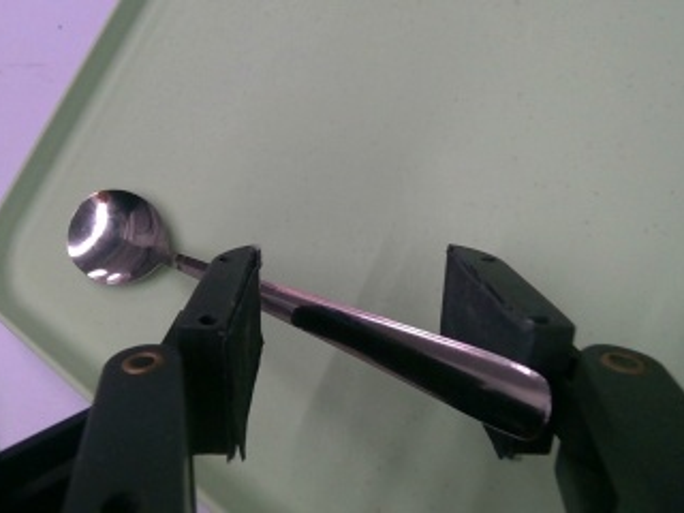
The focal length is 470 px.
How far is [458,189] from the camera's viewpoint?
0.451ft

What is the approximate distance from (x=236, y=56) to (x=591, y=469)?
182 millimetres

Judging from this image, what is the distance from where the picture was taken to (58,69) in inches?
9.36

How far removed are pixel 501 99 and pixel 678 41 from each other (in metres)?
0.04

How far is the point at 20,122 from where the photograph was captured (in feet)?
0.77

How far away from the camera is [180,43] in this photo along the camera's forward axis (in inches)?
7.99

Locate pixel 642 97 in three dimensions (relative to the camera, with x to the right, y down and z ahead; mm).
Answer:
(78, -42, 128)

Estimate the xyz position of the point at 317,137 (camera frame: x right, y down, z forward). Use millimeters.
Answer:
(-9, -41, 160)

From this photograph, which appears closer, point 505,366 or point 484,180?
point 505,366

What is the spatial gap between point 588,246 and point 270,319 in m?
0.09

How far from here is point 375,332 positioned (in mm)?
84

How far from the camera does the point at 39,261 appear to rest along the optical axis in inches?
7.56

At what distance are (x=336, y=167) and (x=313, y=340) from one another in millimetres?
57

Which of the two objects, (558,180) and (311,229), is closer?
(558,180)

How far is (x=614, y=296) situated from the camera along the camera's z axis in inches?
4.57

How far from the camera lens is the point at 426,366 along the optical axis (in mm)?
78

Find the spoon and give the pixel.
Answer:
[300, 321]

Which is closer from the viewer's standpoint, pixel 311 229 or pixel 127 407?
pixel 127 407
